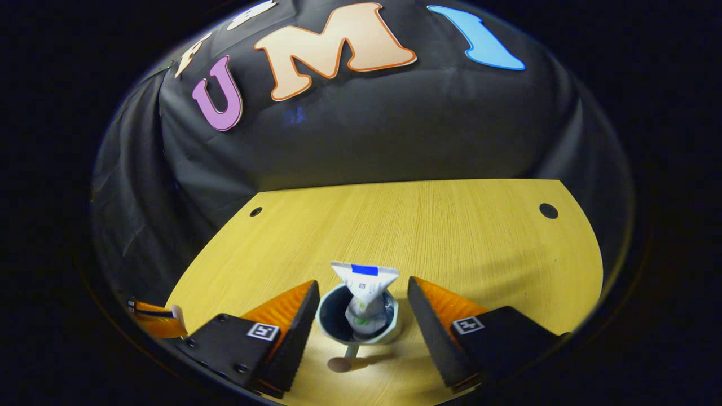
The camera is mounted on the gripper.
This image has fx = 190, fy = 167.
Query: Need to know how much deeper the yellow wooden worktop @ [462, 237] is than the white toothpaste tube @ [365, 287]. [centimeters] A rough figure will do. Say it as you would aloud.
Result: Seventeen centimetres
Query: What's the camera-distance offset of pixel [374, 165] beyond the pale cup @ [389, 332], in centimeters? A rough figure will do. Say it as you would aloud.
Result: Thirty-six centimetres
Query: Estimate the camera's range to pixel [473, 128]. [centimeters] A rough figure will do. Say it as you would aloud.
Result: Thirty-three centimetres
